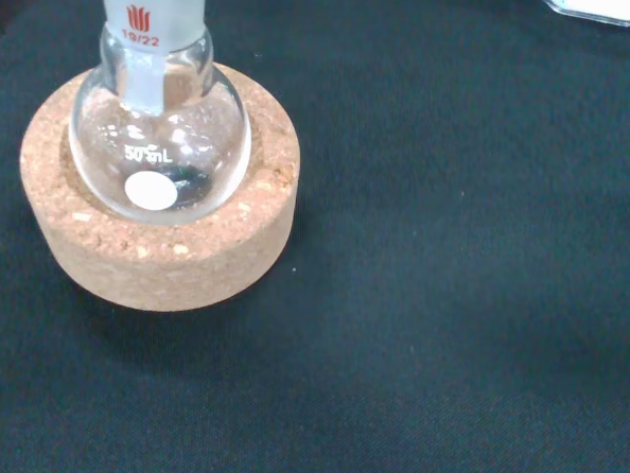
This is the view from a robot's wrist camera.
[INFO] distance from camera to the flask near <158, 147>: 0.155 metres.
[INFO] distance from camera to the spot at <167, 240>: 0.158 metres.
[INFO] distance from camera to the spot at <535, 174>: 0.223 metres.
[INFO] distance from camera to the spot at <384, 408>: 0.171 metres.
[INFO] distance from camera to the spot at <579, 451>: 0.171 metres.
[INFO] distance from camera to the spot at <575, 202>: 0.218 metres.
